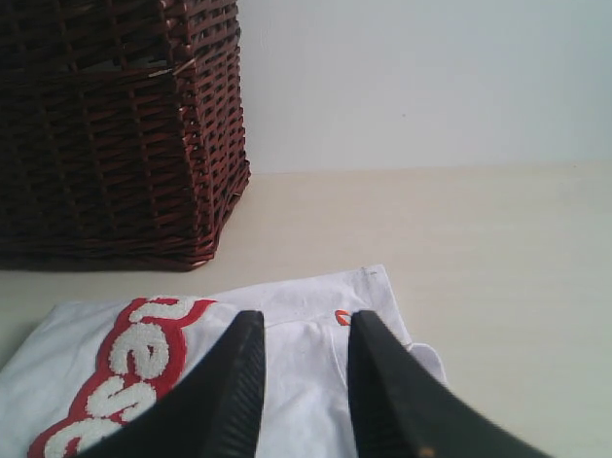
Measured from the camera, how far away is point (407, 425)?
0.071 metres

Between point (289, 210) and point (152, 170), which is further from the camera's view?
point (289, 210)

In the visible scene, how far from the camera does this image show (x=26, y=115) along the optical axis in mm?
409

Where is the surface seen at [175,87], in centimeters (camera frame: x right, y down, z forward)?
(-10.9, -11.9, 39.9)

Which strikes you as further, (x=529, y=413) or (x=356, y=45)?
(x=356, y=45)

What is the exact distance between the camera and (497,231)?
518mm

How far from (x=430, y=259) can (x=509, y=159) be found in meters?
0.282

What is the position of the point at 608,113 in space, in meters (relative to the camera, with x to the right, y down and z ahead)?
(0.395, -0.152, 0.628)

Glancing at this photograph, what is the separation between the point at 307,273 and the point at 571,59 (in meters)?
0.433

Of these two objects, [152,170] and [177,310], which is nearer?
[177,310]

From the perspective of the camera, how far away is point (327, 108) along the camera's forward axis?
2.121ft

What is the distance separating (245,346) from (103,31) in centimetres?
35.8

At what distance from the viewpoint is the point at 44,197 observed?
0.459 m

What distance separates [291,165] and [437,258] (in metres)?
0.291

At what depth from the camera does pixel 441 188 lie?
62.5 centimetres

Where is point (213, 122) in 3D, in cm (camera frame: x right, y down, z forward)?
(-9.4, -10.9, 48.6)

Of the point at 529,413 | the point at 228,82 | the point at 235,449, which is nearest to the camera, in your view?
the point at 235,449

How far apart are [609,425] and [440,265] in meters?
0.193

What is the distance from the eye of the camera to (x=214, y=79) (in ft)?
1.552

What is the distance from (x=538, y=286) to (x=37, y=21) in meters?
0.467

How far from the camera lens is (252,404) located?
0.099 meters

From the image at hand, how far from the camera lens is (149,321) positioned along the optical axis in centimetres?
34.7

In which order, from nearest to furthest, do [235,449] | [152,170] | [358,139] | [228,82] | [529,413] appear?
[235,449], [529,413], [152,170], [228,82], [358,139]
